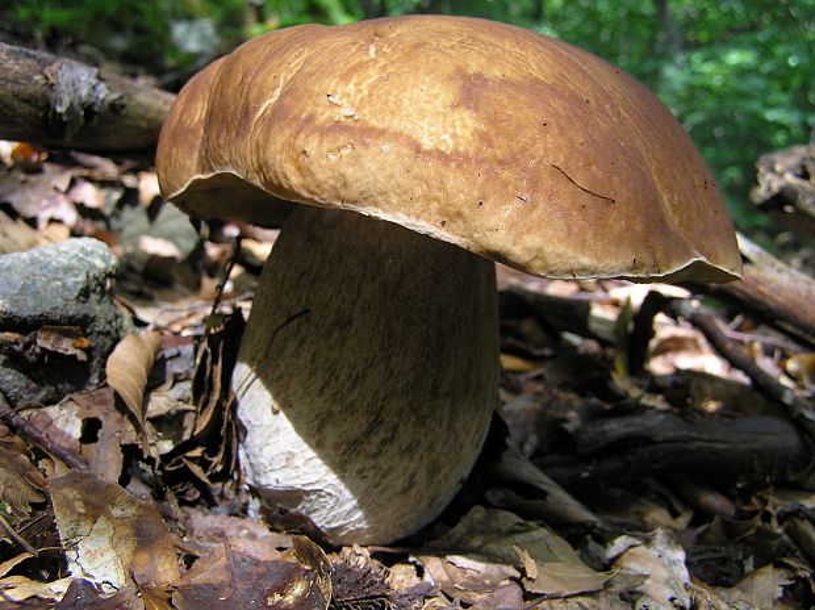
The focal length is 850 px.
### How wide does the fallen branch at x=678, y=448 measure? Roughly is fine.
Roughly 21 mm.

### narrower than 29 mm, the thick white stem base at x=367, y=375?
No.

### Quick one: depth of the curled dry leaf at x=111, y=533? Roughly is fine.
I'd say 199 mm.

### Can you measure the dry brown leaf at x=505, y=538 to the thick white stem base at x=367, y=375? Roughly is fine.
The distance is about 70 mm.

